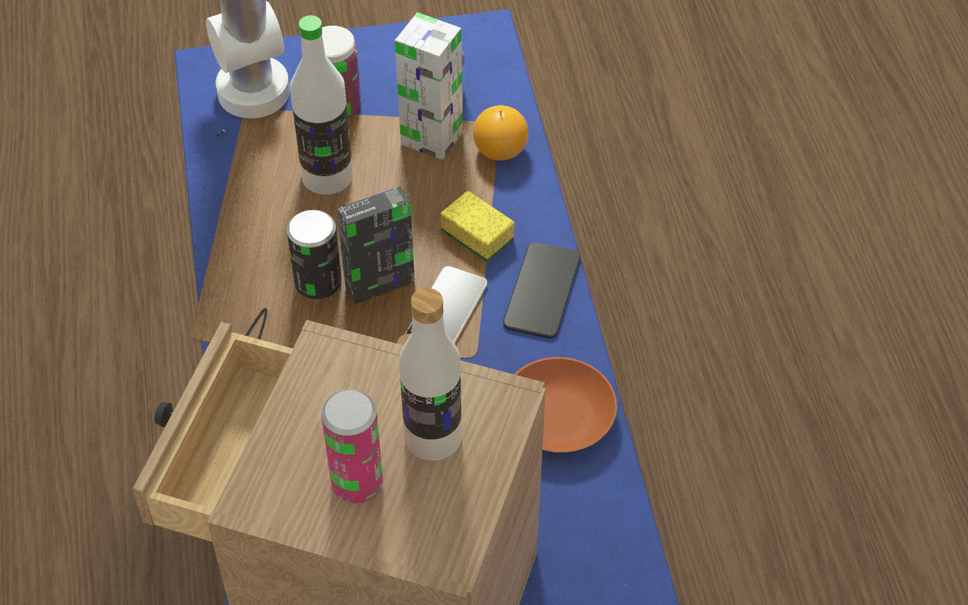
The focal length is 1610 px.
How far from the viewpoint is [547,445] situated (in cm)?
208.7

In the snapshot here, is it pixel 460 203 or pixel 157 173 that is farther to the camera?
pixel 157 173

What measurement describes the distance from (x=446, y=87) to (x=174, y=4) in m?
1.635

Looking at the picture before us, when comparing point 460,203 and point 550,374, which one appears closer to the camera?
point 550,374

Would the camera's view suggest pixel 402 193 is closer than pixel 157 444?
No

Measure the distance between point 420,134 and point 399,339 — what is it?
0.412 meters

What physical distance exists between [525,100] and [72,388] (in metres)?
1.147

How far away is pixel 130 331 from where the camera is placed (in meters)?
3.172

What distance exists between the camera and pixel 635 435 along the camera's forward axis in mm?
3023

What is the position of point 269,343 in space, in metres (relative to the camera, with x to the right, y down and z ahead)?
(-0.238, 0.046, 1.793)

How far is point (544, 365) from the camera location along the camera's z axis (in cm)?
215.4

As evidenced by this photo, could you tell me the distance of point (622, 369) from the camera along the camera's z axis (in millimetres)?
3116

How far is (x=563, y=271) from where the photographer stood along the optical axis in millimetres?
2270

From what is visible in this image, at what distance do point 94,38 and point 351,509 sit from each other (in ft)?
7.657

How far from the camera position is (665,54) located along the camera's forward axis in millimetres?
3653

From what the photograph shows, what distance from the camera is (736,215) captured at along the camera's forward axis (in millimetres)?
3358

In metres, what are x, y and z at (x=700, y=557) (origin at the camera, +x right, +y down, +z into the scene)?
(0.385, 0.454, 2.865)
